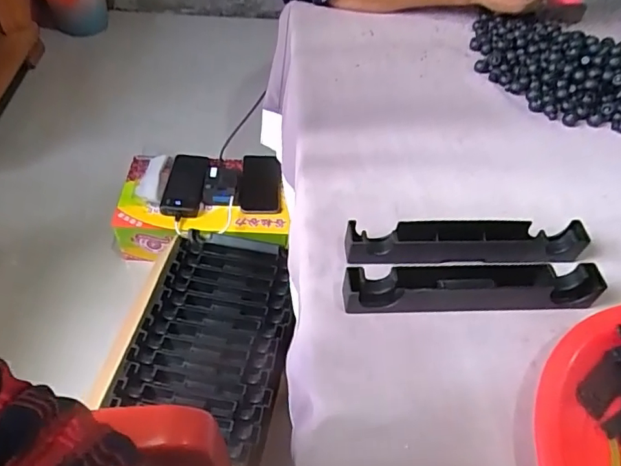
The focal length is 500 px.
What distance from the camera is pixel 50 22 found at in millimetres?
1529

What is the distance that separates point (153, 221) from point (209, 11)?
3.732 ft

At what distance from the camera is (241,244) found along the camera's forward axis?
851 millimetres

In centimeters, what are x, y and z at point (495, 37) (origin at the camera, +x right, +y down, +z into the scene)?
(25.4, -26.8, 70.4)

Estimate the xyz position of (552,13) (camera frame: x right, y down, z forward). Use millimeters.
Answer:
(374, -340, 797)

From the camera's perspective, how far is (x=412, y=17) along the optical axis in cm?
74.3

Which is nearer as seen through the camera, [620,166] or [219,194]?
[620,166]

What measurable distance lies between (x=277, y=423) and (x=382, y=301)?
1.088 feet

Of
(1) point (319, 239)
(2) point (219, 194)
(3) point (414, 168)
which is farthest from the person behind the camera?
(2) point (219, 194)

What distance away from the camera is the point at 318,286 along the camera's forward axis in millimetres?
409

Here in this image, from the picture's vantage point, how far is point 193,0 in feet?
5.831

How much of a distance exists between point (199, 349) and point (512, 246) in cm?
46.4

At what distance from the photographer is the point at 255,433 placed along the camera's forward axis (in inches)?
25.38

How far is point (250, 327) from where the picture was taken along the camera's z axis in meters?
0.745

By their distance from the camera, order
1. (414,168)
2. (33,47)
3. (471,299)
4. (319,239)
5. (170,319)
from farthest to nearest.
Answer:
1. (33,47)
2. (170,319)
3. (414,168)
4. (319,239)
5. (471,299)

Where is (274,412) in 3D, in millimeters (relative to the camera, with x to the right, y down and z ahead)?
(-47, 236, 660)

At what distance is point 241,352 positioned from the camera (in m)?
0.719

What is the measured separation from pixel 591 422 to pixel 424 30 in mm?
563

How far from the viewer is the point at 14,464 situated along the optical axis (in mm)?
235

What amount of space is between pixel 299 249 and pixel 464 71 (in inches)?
14.54

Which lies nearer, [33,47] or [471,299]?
[471,299]

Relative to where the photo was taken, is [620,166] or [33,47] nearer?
[620,166]
